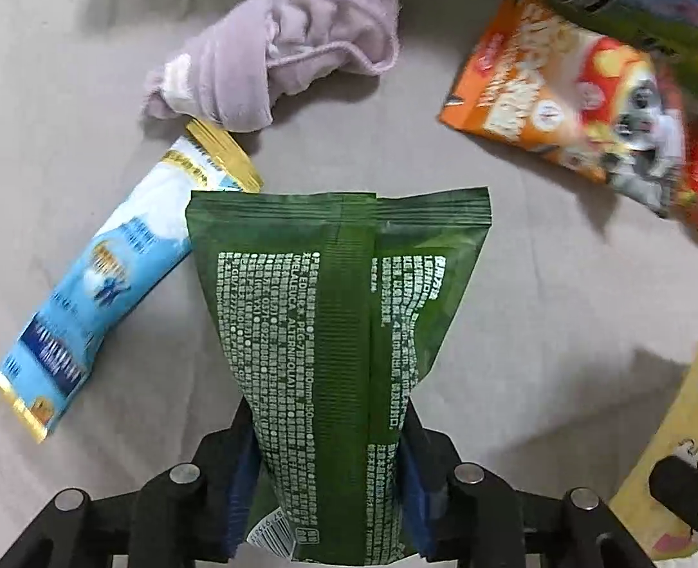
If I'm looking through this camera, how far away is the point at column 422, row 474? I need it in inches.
Depth: 3.0 inches.
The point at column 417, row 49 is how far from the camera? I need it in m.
Roughly 0.133 meters from the viewpoint.
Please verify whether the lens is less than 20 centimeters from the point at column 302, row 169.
yes
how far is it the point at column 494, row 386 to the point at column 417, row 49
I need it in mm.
Somewhere around 130 millimeters.
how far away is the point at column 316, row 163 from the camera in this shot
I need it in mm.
The depth is 134 millimeters.
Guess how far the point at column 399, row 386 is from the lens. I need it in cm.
That's 8.7 centimeters.
